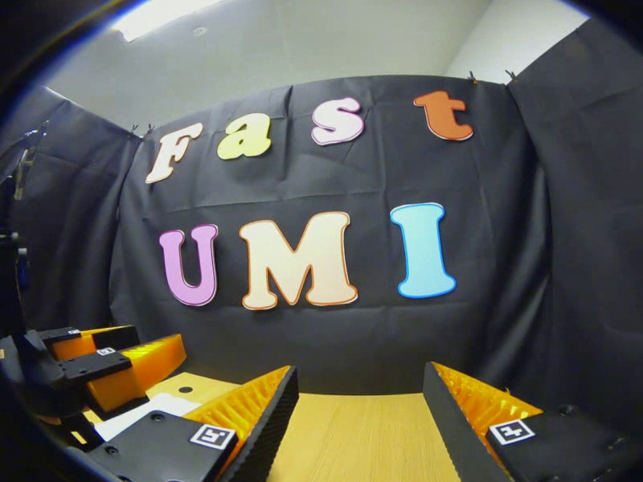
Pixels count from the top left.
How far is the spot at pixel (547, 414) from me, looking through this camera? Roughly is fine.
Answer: About 0.04 metres from the camera.
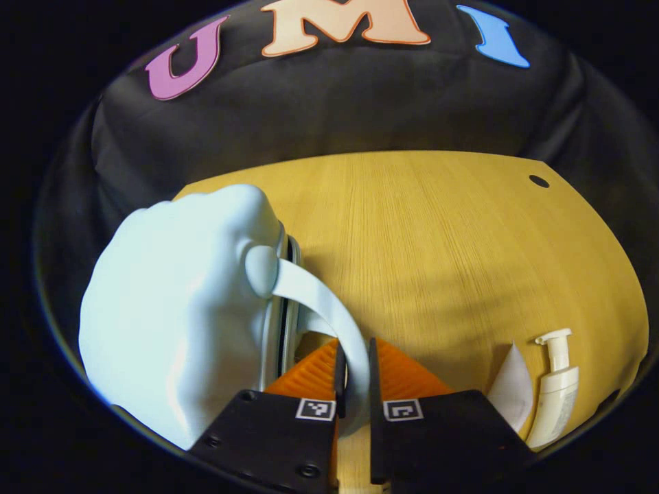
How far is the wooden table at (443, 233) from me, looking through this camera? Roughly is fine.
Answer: About 0.27 metres from the camera.
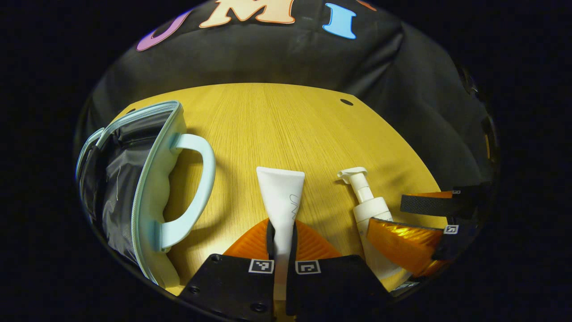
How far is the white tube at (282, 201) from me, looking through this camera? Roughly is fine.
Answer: About 0.14 metres from the camera.
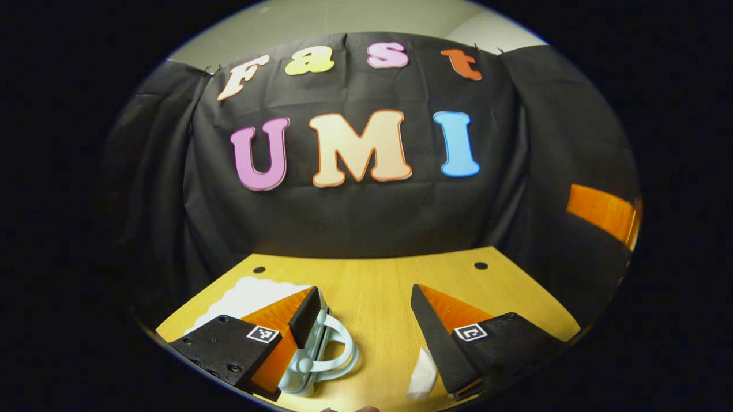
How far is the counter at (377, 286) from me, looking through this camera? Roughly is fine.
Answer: About 0.54 metres from the camera.
